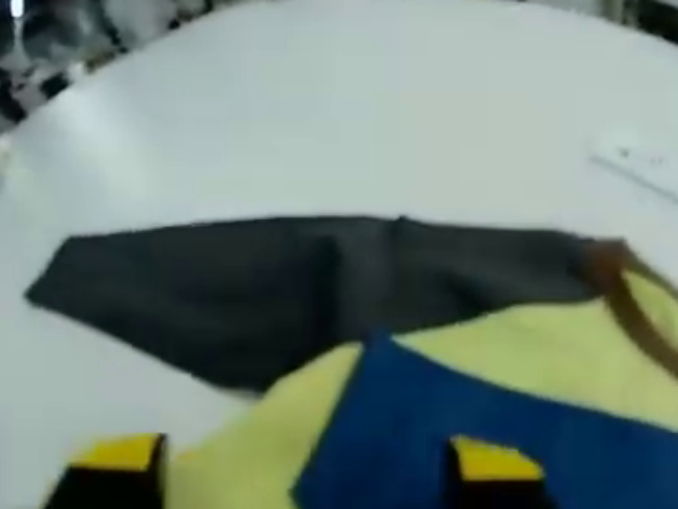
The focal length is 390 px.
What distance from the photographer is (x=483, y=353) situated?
0.178 meters

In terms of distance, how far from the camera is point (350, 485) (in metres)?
0.145

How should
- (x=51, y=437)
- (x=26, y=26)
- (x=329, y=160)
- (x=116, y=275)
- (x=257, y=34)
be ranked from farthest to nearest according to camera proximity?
(x=26, y=26) → (x=257, y=34) → (x=329, y=160) → (x=116, y=275) → (x=51, y=437)

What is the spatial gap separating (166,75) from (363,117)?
0.594 meters

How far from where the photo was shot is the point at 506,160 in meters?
0.290

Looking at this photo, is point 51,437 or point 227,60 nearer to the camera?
point 51,437

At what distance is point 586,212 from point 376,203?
0.154 m

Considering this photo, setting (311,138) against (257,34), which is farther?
(257,34)

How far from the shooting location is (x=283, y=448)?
0.525ft

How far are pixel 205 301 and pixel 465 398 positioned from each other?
16.6 centimetres

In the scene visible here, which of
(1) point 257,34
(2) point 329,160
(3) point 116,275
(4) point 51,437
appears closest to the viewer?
(4) point 51,437

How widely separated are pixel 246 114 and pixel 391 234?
0.958 feet

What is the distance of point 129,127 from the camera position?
1.739ft

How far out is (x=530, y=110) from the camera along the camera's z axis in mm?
343

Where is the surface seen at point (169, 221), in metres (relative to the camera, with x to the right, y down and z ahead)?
(-0.144, -0.028, 0.311)

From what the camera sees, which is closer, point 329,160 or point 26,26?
point 329,160

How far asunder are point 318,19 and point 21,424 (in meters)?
0.917

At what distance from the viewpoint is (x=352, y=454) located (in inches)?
6.07

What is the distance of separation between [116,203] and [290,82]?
0.284 metres

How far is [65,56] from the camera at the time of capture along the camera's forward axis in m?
3.626

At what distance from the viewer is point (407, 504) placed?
0.134 m

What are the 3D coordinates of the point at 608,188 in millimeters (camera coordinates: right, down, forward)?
(211, -51, 248)

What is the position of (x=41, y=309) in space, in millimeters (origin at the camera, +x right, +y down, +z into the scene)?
(-256, 48, 265)
